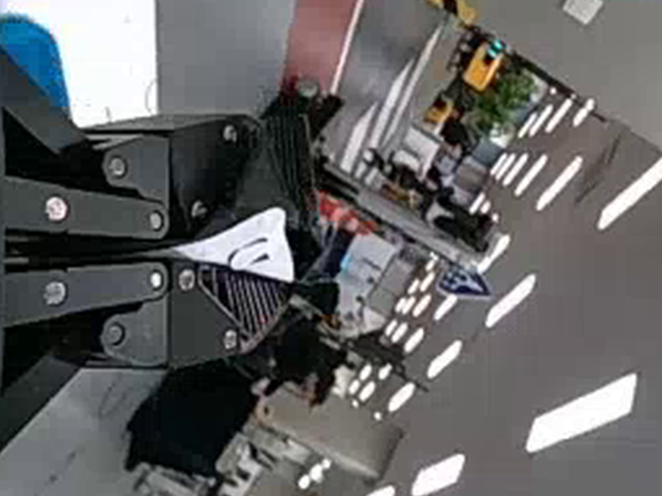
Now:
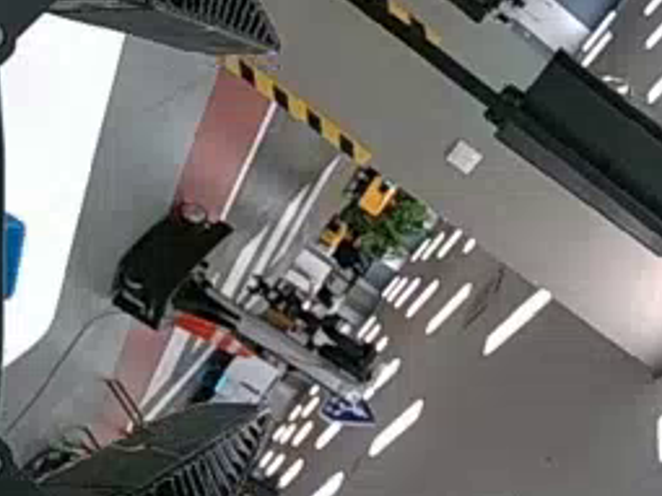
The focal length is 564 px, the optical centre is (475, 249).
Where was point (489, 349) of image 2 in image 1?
[604, 223]
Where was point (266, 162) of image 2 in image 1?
[368, 34]
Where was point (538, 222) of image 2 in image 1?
out of view
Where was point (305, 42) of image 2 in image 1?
out of view
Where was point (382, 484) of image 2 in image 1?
[500, 353]
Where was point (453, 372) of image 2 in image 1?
[566, 247]
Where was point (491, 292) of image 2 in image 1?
[604, 166]
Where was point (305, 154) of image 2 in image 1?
[405, 27]
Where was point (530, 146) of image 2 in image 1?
out of view
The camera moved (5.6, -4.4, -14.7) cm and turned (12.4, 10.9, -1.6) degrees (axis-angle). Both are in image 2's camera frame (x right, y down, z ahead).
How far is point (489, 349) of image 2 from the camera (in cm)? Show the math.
Same point in image 1: (604, 223)
Lens distortion: small
With the camera's turn undone = (604, 223) rotated by (-12.4, -10.9, 1.6) degrees = (494, 348)
Parallax in x = 494 - 489 = 5 px, too small to triangulate
Depth by eye: about 564.4 cm
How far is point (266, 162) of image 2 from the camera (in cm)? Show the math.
Same point in image 1: (368, 34)
Lens distortion: small
With the camera's turn undone = (368, 34) rotated by (-12.4, -10.9, 1.6) degrees = (265, 153)
Parallax in y = 153 - 162 = -9 px, too small to triangulate
Depth by eye: about 423.8 cm
